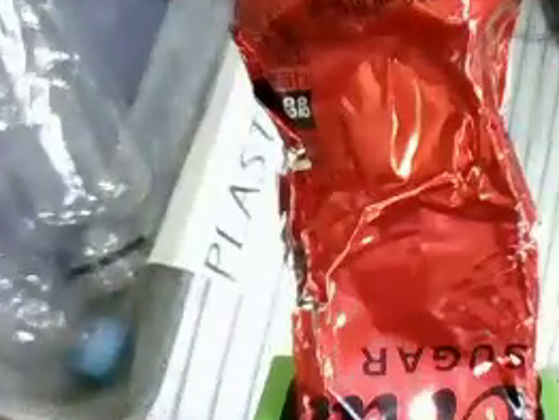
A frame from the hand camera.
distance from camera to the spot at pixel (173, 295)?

~365 mm

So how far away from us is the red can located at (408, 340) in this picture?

~122 mm

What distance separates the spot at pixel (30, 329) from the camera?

~370 mm

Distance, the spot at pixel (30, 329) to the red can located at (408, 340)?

~290 mm

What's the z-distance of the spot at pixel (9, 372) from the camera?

~363 mm

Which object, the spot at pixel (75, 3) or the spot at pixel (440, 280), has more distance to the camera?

the spot at pixel (75, 3)

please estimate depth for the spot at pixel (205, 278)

~370 mm

